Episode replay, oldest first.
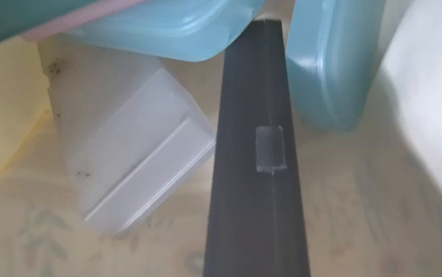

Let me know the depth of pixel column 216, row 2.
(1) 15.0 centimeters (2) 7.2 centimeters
(1)
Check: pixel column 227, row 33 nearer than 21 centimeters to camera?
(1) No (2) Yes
(2)
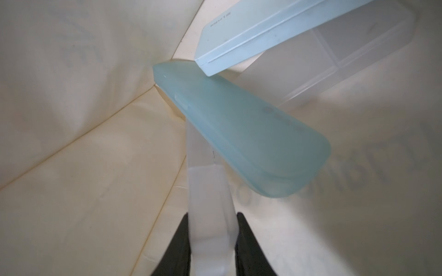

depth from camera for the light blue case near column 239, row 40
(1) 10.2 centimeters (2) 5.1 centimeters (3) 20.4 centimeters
(1)
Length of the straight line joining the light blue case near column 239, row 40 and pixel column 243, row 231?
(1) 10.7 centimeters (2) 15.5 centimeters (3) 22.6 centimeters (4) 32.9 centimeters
(1)
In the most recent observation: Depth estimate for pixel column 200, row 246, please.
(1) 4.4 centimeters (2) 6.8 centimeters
(2)
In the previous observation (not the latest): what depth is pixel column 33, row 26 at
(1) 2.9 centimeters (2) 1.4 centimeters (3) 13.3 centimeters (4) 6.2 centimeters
(3)
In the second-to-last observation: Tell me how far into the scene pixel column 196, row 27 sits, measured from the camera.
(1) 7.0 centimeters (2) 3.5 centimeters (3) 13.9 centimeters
(3)
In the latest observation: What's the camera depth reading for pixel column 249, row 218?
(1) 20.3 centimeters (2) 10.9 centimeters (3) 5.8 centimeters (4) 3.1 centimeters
(1)
